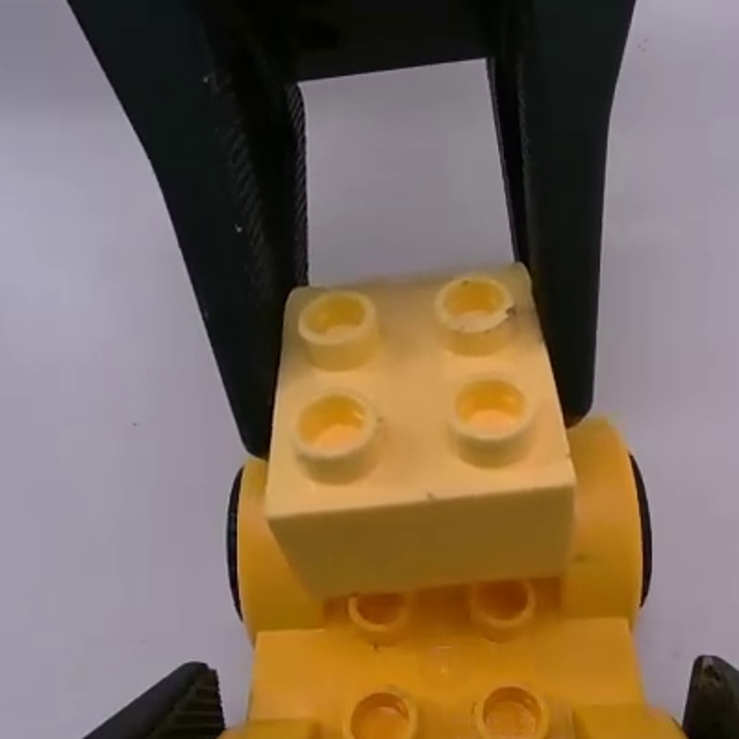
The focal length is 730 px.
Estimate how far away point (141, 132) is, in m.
0.078
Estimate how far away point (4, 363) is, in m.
0.163
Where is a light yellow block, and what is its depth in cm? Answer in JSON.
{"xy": [421, 467], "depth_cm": 7.8}
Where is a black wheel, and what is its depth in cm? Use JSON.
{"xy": [639, 489], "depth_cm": 10.7}
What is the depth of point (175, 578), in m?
0.128
